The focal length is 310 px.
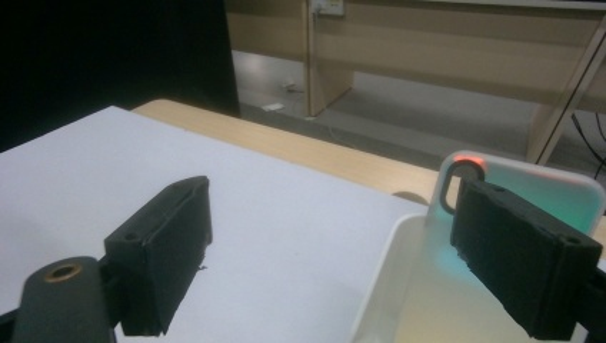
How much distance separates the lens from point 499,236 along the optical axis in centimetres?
7.9

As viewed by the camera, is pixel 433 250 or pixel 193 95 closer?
pixel 433 250

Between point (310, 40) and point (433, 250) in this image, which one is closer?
point (433, 250)

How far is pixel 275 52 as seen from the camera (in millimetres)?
1812

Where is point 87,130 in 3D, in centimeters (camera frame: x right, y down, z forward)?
(-34.8, -6.7, 50.0)

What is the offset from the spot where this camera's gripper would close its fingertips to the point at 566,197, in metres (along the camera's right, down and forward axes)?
(0.122, 0.006, 0.040)

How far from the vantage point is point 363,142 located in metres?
1.707

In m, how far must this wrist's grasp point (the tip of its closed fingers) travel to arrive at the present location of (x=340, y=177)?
0.306

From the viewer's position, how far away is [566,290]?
6.5 cm

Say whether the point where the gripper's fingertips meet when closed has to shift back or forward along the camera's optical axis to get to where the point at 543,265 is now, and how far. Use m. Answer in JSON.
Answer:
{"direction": "back", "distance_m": 0.046}

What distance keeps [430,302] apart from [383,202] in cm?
14.8

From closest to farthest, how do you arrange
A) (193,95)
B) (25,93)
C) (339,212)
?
(339,212), (25,93), (193,95)

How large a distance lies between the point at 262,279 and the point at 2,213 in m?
0.318

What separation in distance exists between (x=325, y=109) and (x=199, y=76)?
0.827 m

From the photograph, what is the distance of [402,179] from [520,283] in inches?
13.63

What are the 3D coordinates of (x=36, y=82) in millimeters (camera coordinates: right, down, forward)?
(-910, -306, 1053)

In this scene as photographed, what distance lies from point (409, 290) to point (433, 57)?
1.474m

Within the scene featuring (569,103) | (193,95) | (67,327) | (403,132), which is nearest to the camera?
(67,327)

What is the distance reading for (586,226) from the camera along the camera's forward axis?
0.494 feet

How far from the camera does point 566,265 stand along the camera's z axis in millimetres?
63

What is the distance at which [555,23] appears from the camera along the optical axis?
1.163 meters

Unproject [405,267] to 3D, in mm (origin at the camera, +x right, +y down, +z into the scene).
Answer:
(69, 65, 209)

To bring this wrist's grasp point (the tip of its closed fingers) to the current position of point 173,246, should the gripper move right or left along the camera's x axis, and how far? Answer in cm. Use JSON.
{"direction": "left", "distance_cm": 3.9}

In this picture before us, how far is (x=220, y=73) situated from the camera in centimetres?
148.0

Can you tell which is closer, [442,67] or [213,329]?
[213,329]

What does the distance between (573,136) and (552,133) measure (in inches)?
19.47

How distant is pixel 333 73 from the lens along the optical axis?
1.972 meters
